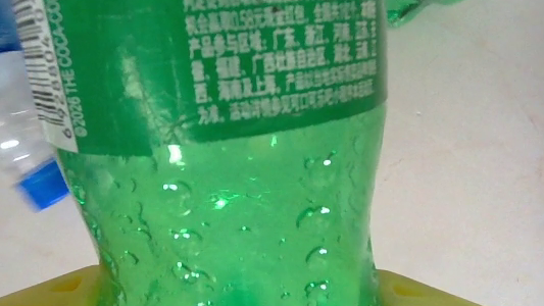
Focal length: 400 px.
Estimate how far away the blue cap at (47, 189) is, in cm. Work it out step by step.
Actual span ≈ 1.8 cm
Edge pixels: (35, 171), (55, 202)
Apparent span = √((55 − 35)² + (202 − 171)²) = 37 px
Depth = focal length × actual span / apparent span = 400 × 1.8 / 37 = 19.5 cm
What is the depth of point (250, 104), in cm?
5.4
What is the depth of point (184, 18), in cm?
5.1
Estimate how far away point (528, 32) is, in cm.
18.8
